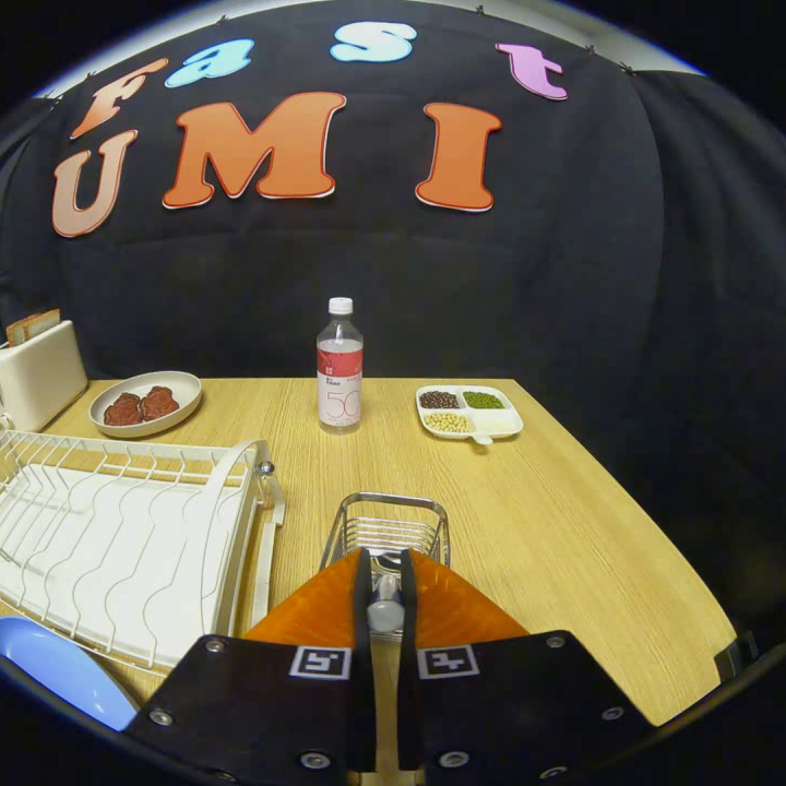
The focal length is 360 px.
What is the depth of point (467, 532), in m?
0.306
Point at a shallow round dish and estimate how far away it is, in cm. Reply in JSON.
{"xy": [185, 385], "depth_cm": 54.5}
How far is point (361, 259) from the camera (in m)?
0.609
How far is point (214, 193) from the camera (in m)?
0.505
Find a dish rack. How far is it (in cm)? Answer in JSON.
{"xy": [93, 527], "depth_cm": 24.8}
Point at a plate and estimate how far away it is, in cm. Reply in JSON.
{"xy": [496, 424], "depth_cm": 47.0}
